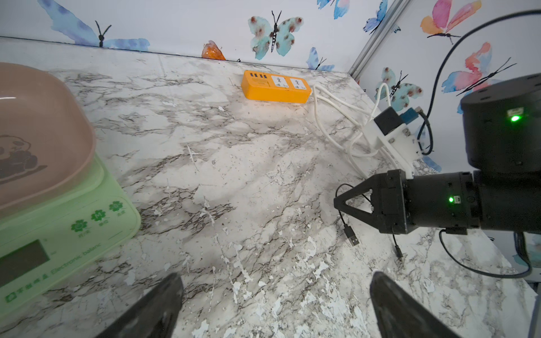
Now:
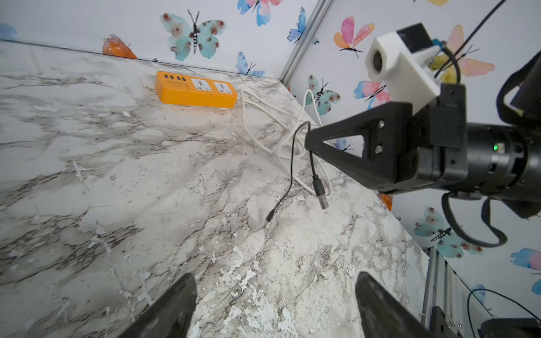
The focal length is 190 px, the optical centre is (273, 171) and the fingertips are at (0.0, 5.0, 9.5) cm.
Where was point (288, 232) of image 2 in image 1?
[359, 232]
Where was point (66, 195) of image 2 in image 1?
[184, 173]
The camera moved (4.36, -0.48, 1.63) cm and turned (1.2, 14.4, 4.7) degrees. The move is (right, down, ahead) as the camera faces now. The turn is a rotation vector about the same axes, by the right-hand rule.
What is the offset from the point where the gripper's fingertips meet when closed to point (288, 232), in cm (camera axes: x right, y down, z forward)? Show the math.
Match in image 1: (359, 232)
Lens distortion: small
Without the rotation = (359, 232) rotated by (-1.2, -14.4, -4.7) degrees = (311, 227)
Disparity in x = 311 - 288 = 23 px
Pixels from centre = 311 - 273 = 38 px
Depth = (focal length × move right - pixels from centre × move ahead) / disparity = (190 × 4.36 - 38 × 1.63) / 23 = (828.4 - 61.94) / 23 = 766.46 / 23 = 33.3 cm
Right of the camera ≈ 2.6 cm
Down from the camera ≈ 10.0 cm
From the fingertips = (right, down, depth) - fingertips = (2.6, 10.0, 33.3) - (0.0, 5.0, 9.5) = (2.6, 5.0, 23.8) cm
Between the fingers? no
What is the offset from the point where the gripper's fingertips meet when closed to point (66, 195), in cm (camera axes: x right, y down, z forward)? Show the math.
Match in image 1: (184, 173)
Lens distortion: small
Without the rotation = (184, 173) rotated by (-1.2, -14.4, -4.7) degrees = (117, 188)
Disparity in x = 117 - 66 = 51 px
Pixels from centre = 117 - 273 = -156 px
Depth = (focal length × move right - pixels from centre × move ahead) / disparity = (190 × 4.36 - (-156) × 1.63) / 51 = (828.4 - (-254.28)) / 51 = 1082.68 / 51 = 21.2 cm
Right of the camera ≈ -23.1 cm
Down from the camera ≈ 2.4 cm
From the fingertips = (right, down, depth) - fingertips = (-23.1, 2.4, 21.2) - (0.0, 5.0, 9.5) = (-23.1, -2.6, 11.7) cm
Between the fingers? no
